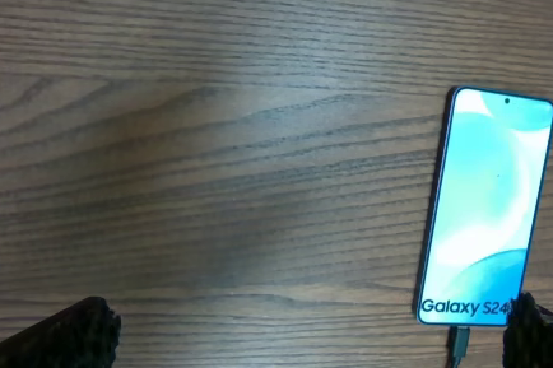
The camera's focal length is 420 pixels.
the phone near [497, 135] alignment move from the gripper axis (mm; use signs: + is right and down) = [+117, +22]
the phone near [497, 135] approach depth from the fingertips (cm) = 17.9
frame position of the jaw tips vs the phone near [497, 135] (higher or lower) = lower
